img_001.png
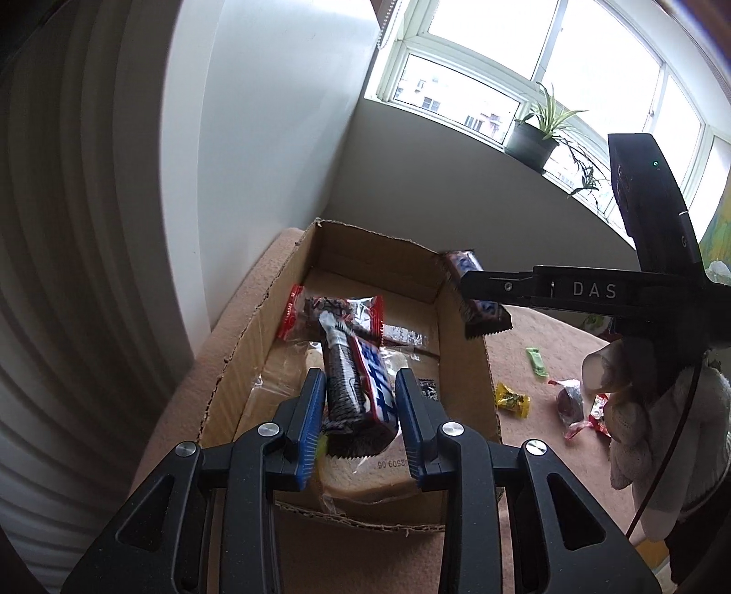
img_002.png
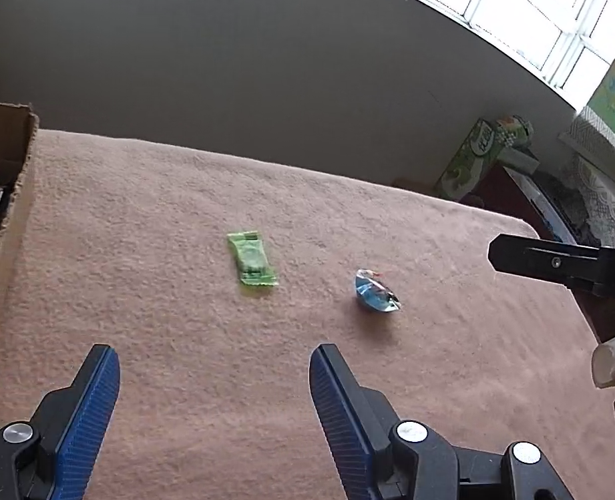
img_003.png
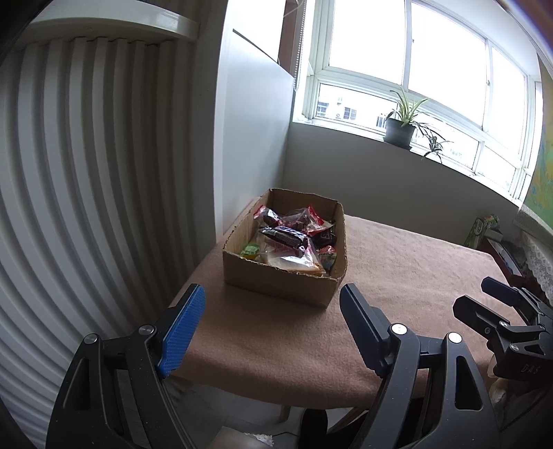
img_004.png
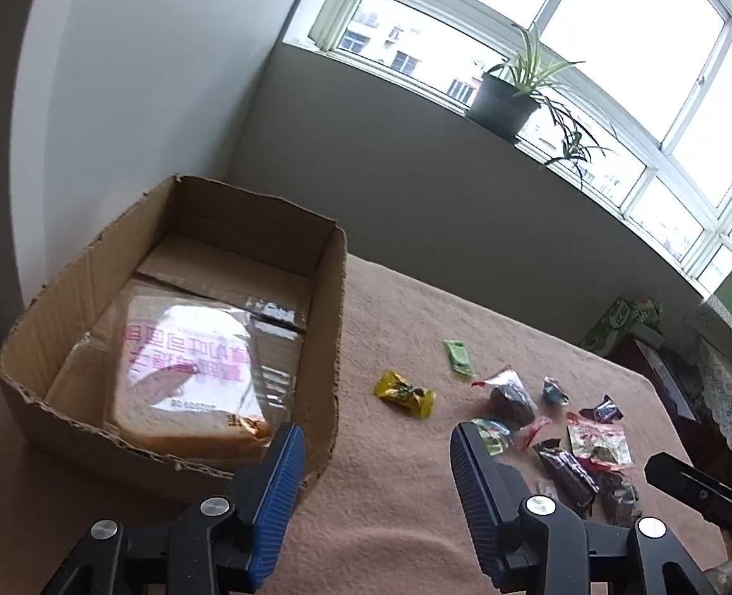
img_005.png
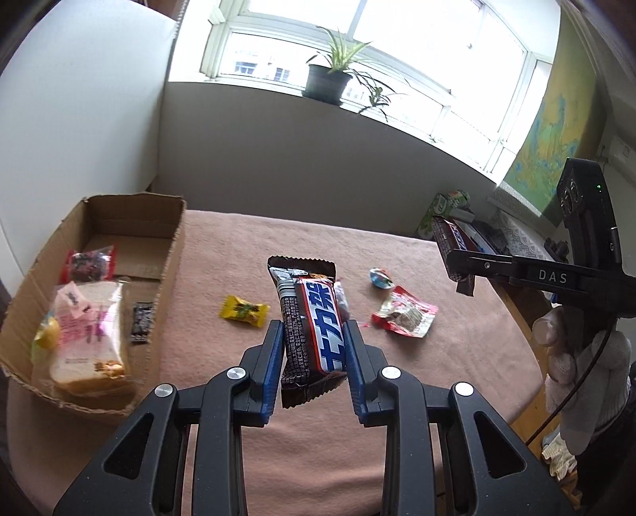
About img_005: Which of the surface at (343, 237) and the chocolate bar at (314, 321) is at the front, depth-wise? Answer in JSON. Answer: {"estimate": "chocolate bar at (314, 321)"}
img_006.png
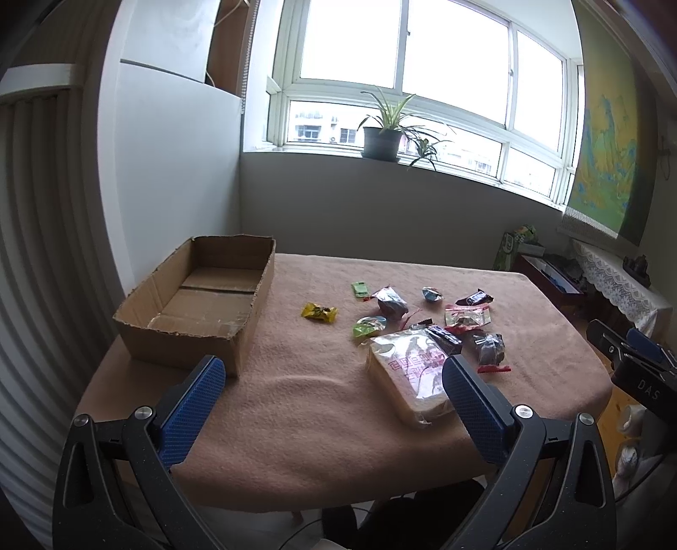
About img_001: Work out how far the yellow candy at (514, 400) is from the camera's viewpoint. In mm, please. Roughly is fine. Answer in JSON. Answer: {"estimate_mm": 245}
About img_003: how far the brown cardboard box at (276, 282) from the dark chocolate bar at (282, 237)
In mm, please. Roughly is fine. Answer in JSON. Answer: {"estimate_mm": 78}
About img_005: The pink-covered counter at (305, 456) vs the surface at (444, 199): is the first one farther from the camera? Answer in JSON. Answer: {"estimate": false}
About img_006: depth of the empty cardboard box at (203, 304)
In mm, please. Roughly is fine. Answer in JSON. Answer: {"estimate_mm": 355}
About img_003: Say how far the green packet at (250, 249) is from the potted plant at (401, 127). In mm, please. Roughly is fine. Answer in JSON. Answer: {"estimate_mm": 833}
